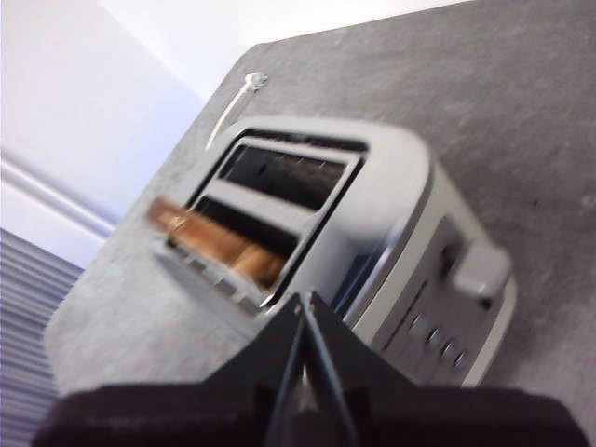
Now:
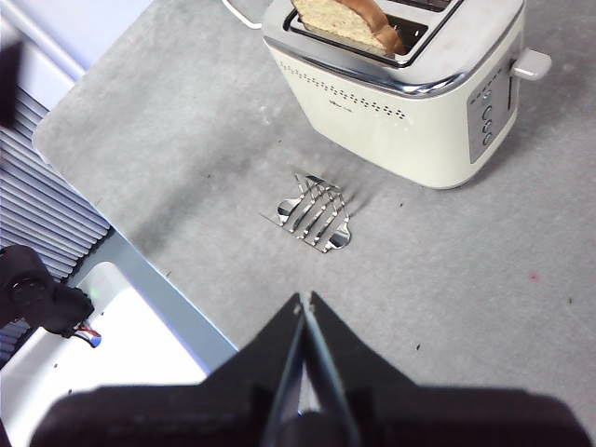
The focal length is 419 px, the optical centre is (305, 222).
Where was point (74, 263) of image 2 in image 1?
hidden
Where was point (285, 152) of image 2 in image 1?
hidden
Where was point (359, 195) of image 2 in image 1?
hidden
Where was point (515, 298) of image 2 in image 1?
out of view
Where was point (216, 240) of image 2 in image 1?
out of view
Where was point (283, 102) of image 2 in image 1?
hidden
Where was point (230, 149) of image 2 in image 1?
[194, 345]
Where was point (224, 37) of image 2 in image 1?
hidden
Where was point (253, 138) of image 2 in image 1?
[218, 329]
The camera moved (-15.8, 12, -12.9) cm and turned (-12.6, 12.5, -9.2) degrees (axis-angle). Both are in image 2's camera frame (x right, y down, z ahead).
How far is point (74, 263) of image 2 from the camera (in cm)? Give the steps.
Match in image 1: hidden, so can't triangulate
Depth ~ 175.4 cm
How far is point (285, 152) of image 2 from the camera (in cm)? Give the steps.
Match in image 1: hidden, so can't triangulate
Depth ~ 60.2 cm
